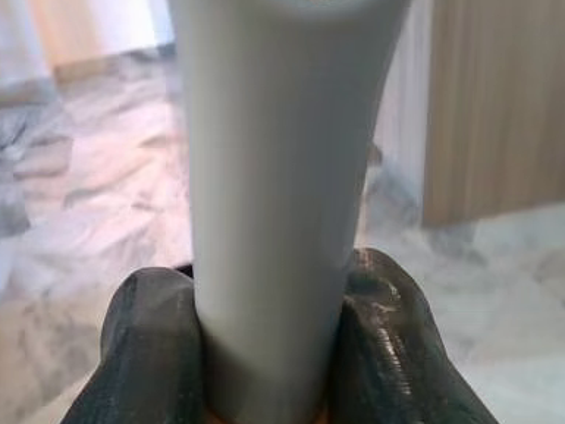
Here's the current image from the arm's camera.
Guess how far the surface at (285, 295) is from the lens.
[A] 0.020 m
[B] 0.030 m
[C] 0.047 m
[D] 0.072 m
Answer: [D]
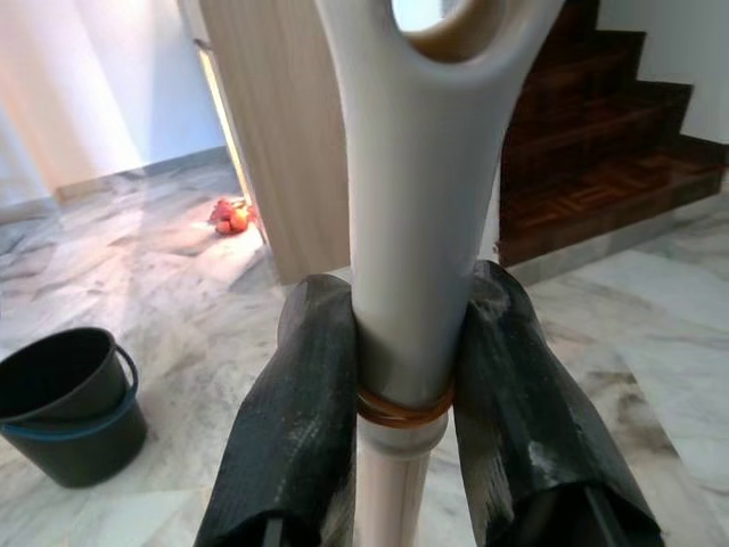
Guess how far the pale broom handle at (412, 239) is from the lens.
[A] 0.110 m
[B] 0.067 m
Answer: [B]
